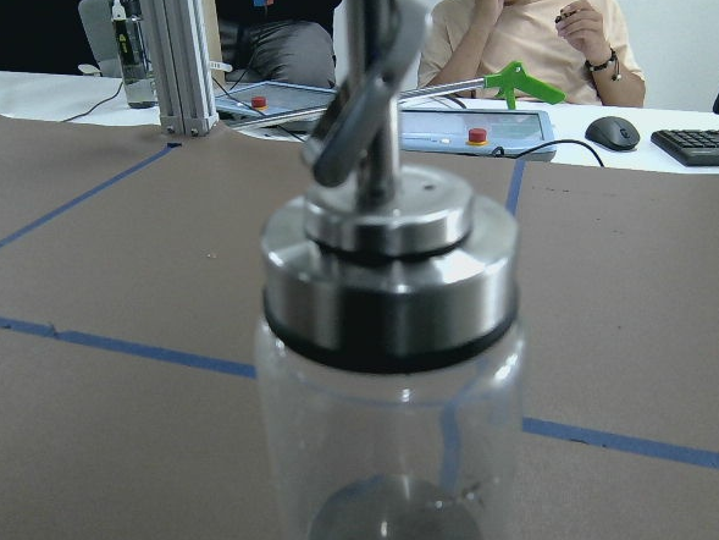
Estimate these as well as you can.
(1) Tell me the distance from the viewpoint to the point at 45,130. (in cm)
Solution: ~74.5cm
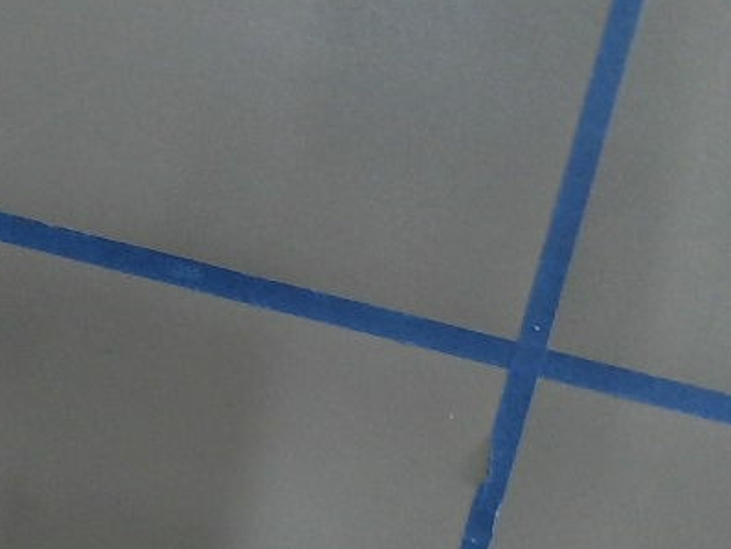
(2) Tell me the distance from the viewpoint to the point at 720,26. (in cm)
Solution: ~30.1cm
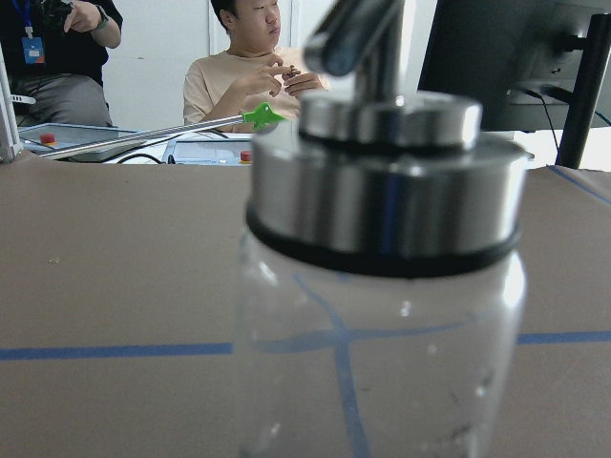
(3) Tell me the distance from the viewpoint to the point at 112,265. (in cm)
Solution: ~36.4cm
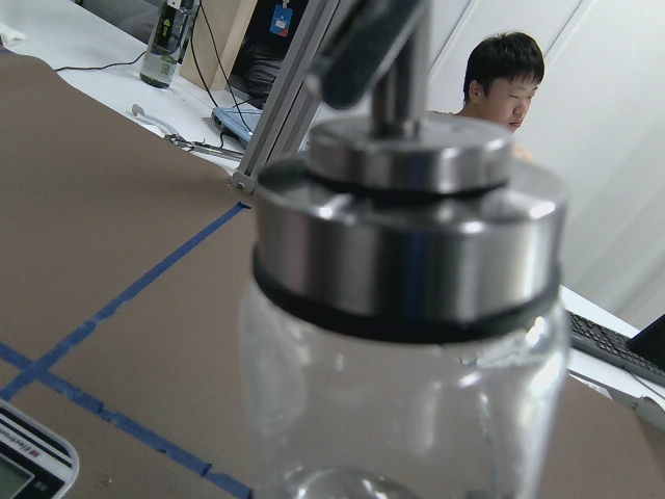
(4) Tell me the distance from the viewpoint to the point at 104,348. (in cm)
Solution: ~35.0cm
